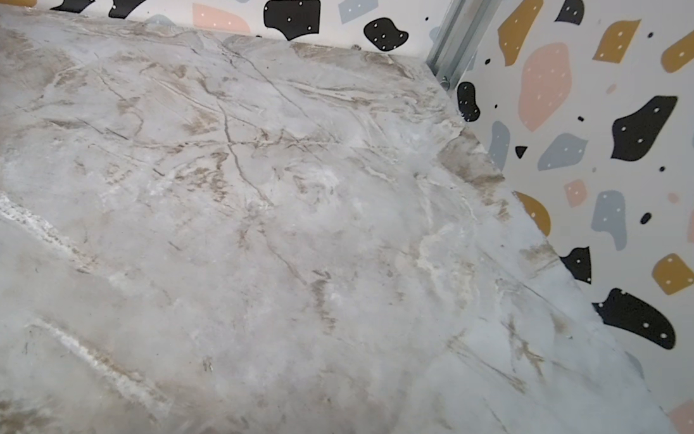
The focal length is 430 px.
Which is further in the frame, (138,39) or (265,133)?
(138,39)

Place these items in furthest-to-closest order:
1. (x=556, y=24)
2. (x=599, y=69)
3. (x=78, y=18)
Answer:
(x=556, y=24) → (x=599, y=69) → (x=78, y=18)

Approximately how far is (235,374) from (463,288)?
140 millimetres

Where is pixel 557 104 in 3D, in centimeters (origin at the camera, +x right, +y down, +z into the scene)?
(15.6, -7.8, 39.2)

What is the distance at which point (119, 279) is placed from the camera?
179 millimetres

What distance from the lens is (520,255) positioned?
291mm

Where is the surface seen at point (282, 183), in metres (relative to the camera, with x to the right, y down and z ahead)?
(-0.042, -0.019, 0.265)

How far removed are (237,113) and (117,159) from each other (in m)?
0.10

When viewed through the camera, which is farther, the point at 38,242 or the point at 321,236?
the point at 321,236

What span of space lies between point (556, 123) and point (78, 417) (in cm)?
38.6

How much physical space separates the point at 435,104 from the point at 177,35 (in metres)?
0.22

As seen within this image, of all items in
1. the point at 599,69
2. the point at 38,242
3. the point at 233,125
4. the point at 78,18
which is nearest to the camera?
the point at 38,242

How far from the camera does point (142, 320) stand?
170mm

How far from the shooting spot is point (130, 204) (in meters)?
0.21

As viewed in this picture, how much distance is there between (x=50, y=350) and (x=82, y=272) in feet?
0.13

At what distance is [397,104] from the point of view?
37.9 cm

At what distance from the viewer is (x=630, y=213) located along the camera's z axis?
1.094 ft

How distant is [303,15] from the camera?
43.1 centimetres

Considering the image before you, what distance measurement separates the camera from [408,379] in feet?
0.66

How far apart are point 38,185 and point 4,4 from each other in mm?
204

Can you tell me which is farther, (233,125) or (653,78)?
(653,78)

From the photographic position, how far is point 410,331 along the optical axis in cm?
22.1

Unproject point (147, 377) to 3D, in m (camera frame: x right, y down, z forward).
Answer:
(-0.080, 0.061, 0.154)
